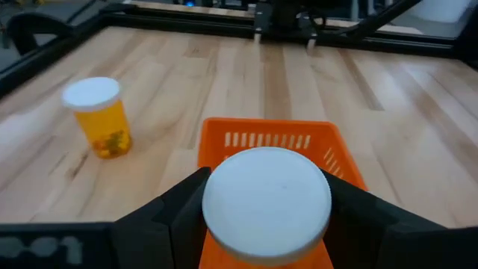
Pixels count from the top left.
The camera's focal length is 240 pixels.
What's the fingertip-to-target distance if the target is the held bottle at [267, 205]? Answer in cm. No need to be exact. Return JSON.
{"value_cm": 3}
